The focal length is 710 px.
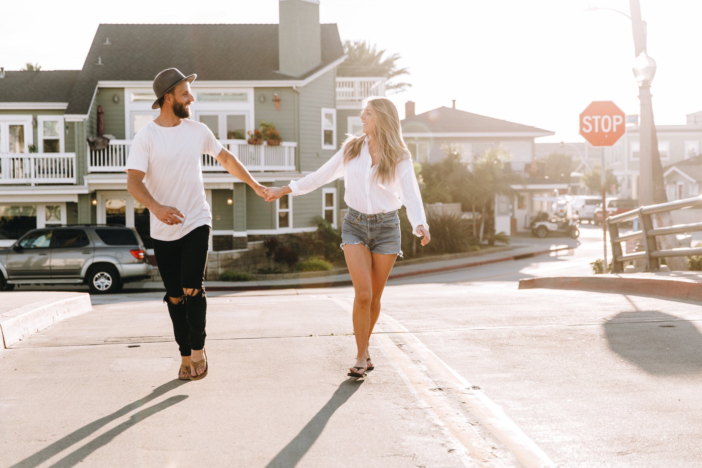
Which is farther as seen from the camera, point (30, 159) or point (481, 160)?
point (481, 160)

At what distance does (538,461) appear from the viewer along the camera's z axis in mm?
3256

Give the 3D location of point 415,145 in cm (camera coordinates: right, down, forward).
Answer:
(366, -506, 4044)

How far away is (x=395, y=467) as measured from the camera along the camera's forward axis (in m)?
3.20

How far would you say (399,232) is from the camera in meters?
5.32

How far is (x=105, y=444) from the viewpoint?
3517mm

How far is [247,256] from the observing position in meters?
25.7

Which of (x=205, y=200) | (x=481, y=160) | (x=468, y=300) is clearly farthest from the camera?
(x=481, y=160)

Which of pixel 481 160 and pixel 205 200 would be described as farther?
pixel 481 160

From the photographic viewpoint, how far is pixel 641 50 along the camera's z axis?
14.2 metres

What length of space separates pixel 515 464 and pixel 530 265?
82.9 ft

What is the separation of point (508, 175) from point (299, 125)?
15236mm

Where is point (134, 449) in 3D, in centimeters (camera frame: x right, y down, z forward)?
(-106, 105, 344)

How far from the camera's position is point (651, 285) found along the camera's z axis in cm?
897

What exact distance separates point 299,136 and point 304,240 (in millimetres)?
4156

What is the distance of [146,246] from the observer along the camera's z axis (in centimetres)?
2736

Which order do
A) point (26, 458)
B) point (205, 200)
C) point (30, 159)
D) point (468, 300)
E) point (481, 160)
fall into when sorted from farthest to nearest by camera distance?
point (481, 160)
point (30, 159)
point (468, 300)
point (205, 200)
point (26, 458)

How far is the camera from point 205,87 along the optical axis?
27433 mm

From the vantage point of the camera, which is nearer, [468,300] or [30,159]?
[468,300]

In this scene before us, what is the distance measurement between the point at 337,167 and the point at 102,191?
24028mm

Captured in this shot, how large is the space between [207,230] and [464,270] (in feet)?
74.2

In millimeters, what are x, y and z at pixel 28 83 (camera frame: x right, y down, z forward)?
(-13119, -6141, 28755)

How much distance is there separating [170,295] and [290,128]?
928 inches
